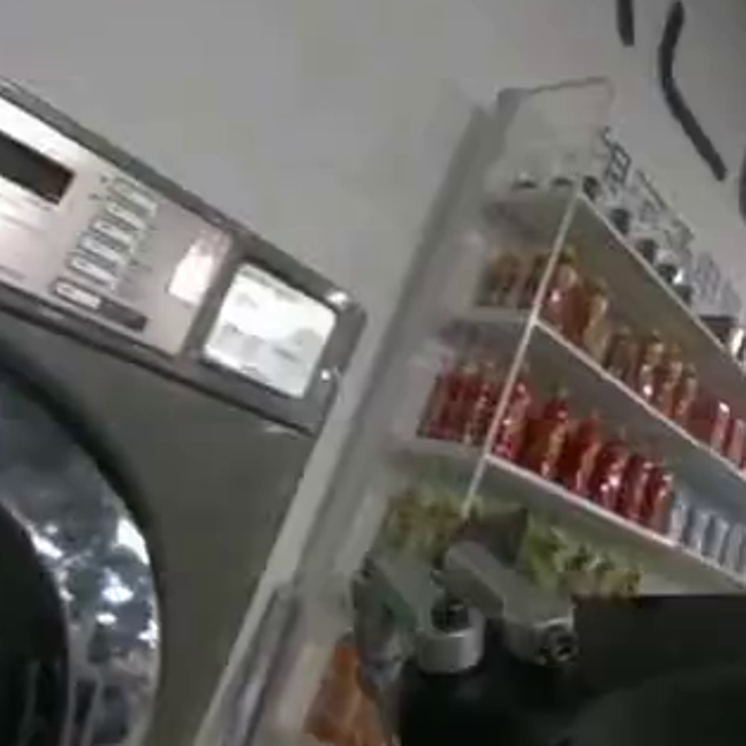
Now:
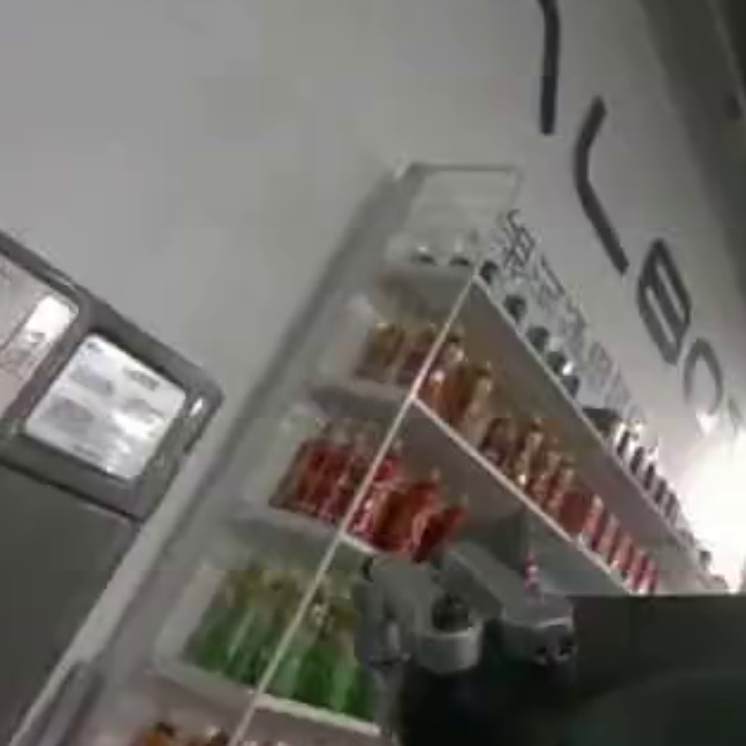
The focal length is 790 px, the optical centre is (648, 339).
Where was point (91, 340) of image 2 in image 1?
[245, 268]
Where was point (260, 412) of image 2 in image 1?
[396, 347]
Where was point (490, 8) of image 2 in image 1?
out of view
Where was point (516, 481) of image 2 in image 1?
[642, 392]
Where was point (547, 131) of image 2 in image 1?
[628, 42]
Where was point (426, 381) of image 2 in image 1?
[545, 303]
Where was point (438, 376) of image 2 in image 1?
[555, 297]
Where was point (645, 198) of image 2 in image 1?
[735, 99]
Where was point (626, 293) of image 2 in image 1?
[727, 199]
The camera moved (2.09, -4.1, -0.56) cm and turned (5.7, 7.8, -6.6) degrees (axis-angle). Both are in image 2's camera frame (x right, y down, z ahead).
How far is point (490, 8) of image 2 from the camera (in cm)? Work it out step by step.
Same point in image 1: out of view, so can't triangulate
Estimated depth: about 251.7 cm
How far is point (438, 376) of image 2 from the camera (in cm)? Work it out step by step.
Same point in image 1: (555, 297)
Lens distortion: small
Corrected for the turn = (555, 297) rotated by (-5.7, -7.8, 6.6) degrees = (445, 359)
Shift in y = 359 - 376 = -17 px
Pixels from centre = 359 - 339 = 20 px
Depth = (focal length * move down - pixels from centre * move ahead) / shift = (790 * (-4.1) - 20 * (-0.56)) / (-17) = (-3239 - (-11.2)) / (-17) = -3227.8 / (-17) = 189.9 cm
